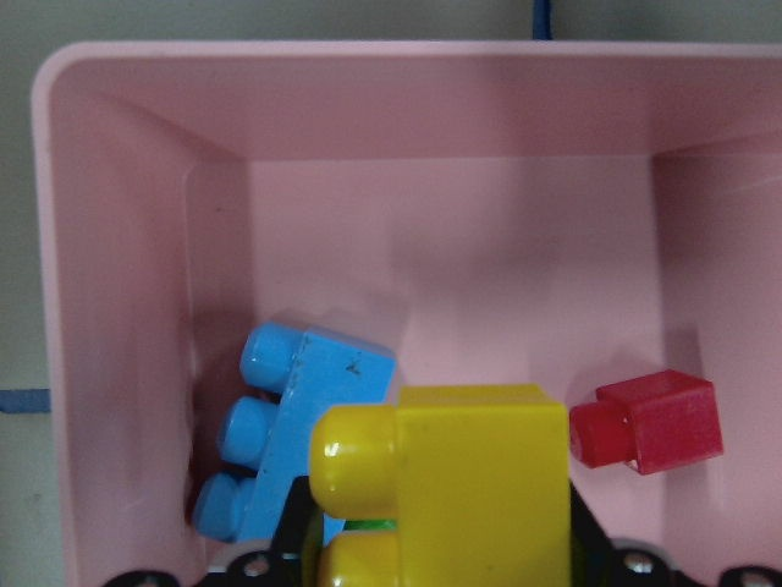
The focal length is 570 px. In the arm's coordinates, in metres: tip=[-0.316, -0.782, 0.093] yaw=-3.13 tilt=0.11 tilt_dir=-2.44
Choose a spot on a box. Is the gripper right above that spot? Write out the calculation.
Box: at (552, 214)
Spot straight below the gripper: (438, 498)
Error right in the picture ≈ 0.064 m
Error up in the picture ≈ 0.089 m
Picture right, in the arm's axes = (cos(yaw), sin(yaw)) = (cos(-3.13), sin(-3.13)) = (-1.000, -0.012)
Picture up, in the arm's axes = (-sin(yaw), cos(yaw)) = (0.012, -1.000)
Move = error right × picture right + error up × picture up = 0.064 × (-1.000, -0.012) + 0.089 × (0.012, -1.000) = (-0.063, -0.090) m
Target = tip + move = (-0.316, -0.782) + (-0.063, -0.090) = (-0.379, -0.872) m
Length of the move = √((-0.063)² + (-0.090)²) = 0.110 m
Lined up (within 0.02 m)? 0.110 ≥ 0.02, so no
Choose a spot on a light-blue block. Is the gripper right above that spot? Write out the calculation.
Light-blue block: at (319, 367)
Spot straight below the gripper: (438, 498)
Error right in the picture ≈ -0.036 m
Error up in the picture ≈ 0.029 m
Picture right, in the arm's axes = (cos(yaw), sin(yaw)) = (cos(-3.13), sin(-3.13)) = (-1.000, -0.012)
Picture up, in the arm's axes = (-sin(yaw), cos(yaw)) = (0.012, -1.000)
Move = error right × picture right + error up × picture up = -0.036 × (-1.000, -0.012) + 0.029 × (0.012, -1.000) = (0.036, -0.029) m
Target = tip + move = (-0.316, -0.782) + (0.036, -0.029) = (-0.280, -0.811) m
Length of the move = √(0.036² + (-0.029)²) = 0.046 m
Lined up (within 0.02 m)? 0.046 ≥ 0.02, so no
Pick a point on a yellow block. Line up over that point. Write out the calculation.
Yellow block: at (466, 464)
Spot straight below the gripper: (438, 498)
Error right in the picture ≈ 0.002 m
Error up in the picture ≈ 0.019 m
Picture right, in the arm's axes = (cos(yaw), sin(yaw)) = (cos(-3.13), sin(-3.13)) = (-1.000, -0.012)
Picture up, in the arm's axes = (-sin(yaw), cos(yaw)) = (0.012, -1.000)
Move = error right × picture right + error up × picture up = 0.002 × (-1.000, -0.012) + 0.019 × (0.012, -1.000) = (-0.002, -0.019) m
Target = tip + move = (-0.316, -0.782) + (-0.002, -0.019) = (-0.318, -0.801) m
Length of the move = √((-0.002)² + (-0.019)²) = 0.019 m
Lined up before the move (within 0.02 m)? 0.019 < 0.02, so yes
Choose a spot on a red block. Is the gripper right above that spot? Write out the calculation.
Red block: at (655, 422)
Spot straight below the gripper: (438, 498)
Error right in the picture ≈ 0.096 m
Error up in the picture ≈ 0.004 m
Picture right, in the arm's axes = (cos(yaw), sin(yaw)) = (cos(-3.13), sin(-3.13)) = (-1.000, -0.012)
Picture up, in the arm's axes = (-sin(yaw), cos(yaw)) = (0.012, -1.000)
Move = error right × picture right + error up × picture up = 0.096 × (-1.000, -0.012) + 0.004 × (0.012, -1.000) = (-0.096, -0.005) m
Target = tip + move = (-0.316, -0.782) + (-0.096, -0.005) = (-0.412, -0.787) m
Length of the move = √((-0.096)² + (-0.005)²) = 0.096 m
Lined up (within 0.02 m)? 0.096 ≥ 0.02, so no
